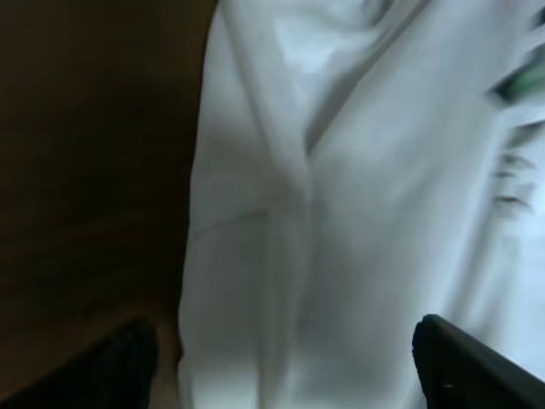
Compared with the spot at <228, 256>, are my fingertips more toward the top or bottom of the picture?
bottom
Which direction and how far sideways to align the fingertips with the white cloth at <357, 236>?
right by 3.1 centimetres
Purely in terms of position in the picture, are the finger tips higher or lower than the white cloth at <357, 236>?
lower
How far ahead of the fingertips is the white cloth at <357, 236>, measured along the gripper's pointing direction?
about 6.6 centimetres
